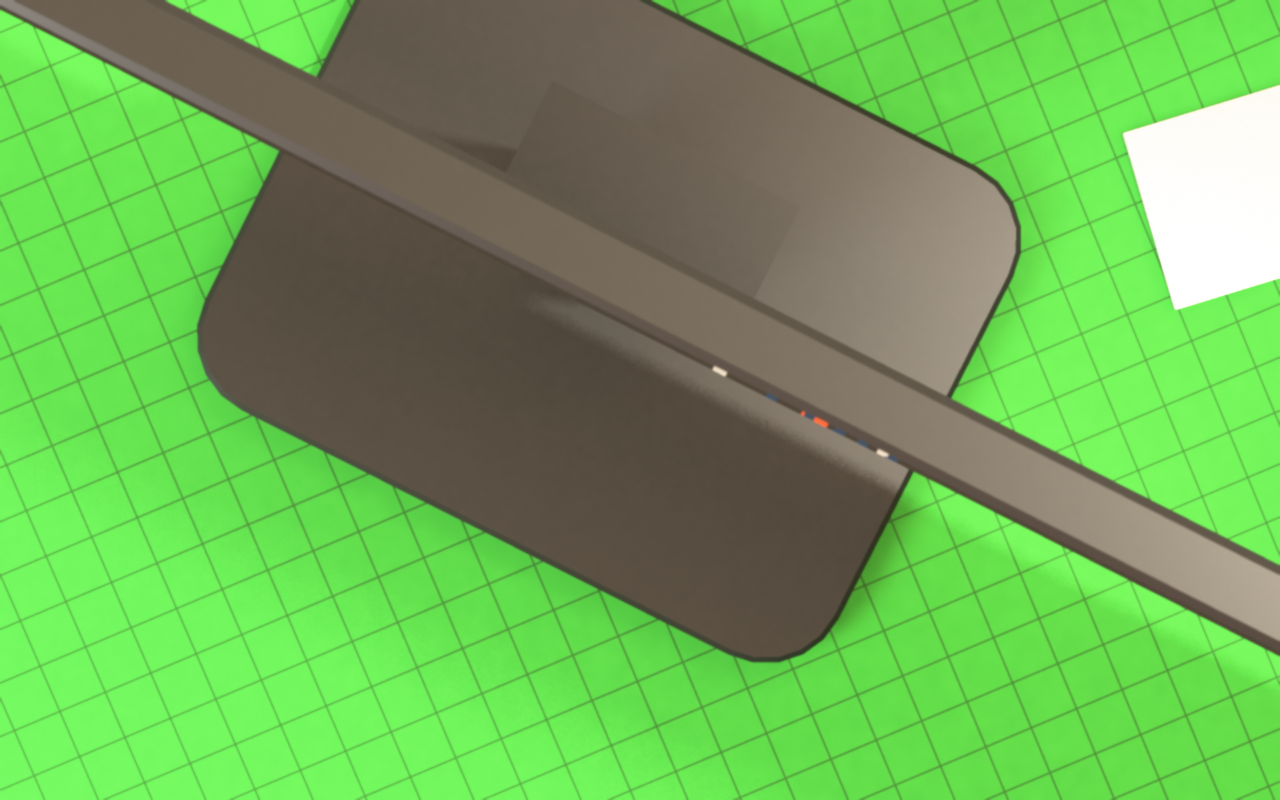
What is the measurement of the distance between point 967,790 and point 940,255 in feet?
0.555

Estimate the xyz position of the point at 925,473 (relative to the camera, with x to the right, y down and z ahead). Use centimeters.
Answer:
(3.0, 0.8, 25.8)

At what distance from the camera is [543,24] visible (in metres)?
0.748

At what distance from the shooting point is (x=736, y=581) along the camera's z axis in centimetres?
75.6

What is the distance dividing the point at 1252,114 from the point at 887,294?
128 millimetres

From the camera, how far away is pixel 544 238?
0.812 ft

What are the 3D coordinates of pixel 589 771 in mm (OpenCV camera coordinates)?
(-16, 117, 768)

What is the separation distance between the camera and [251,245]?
29.54 inches

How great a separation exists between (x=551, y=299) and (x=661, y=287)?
1.657 feet

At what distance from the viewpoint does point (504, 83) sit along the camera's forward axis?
749 mm

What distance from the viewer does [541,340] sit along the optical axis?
752mm

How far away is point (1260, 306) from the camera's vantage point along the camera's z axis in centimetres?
76.4

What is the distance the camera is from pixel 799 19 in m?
0.759

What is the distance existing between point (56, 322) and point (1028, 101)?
0.311m

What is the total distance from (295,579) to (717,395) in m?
0.145

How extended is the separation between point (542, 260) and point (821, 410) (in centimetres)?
3.2

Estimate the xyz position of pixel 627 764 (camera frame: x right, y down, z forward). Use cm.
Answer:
(-0.4, 11.5, 76.8)

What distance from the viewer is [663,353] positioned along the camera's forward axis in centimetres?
75.3
